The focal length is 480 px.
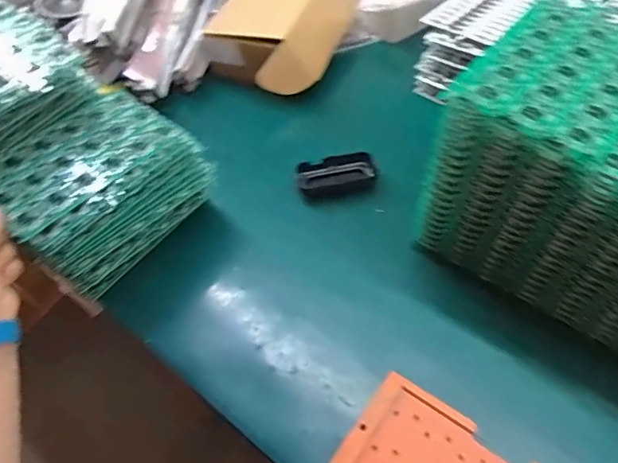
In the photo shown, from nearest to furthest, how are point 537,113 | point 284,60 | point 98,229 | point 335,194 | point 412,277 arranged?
1. point 537,113
2. point 98,229
3. point 412,277
4. point 335,194
5. point 284,60

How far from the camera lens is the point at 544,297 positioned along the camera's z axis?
50.9 cm

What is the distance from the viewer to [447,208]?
0.511m

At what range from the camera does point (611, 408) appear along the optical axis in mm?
493

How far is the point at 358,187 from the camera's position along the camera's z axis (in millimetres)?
657

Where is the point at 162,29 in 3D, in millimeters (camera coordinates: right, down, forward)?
(-243, -335, 792)

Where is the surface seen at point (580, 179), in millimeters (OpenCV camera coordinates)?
(215, -41, 375)

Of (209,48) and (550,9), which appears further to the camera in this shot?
(209,48)

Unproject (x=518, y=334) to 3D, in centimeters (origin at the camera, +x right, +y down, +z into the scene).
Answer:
(23.6, 11.6, 53.4)

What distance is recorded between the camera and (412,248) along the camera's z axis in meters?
0.589

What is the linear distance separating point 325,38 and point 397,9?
153mm

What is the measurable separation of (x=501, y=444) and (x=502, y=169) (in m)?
0.307

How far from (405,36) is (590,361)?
24.45 inches

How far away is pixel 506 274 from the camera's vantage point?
534mm

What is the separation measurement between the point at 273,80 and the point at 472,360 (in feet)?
1.639

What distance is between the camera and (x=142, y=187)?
52.7cm

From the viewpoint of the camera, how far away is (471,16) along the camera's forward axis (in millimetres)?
695

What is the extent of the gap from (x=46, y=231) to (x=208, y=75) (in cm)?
43.5

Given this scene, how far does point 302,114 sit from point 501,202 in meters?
0.461

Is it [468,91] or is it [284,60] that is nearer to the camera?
[468,91]

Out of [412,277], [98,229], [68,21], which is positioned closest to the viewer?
[98,229]

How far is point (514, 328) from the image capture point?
1.757 ft

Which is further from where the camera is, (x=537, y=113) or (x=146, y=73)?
(x=146, y=73)
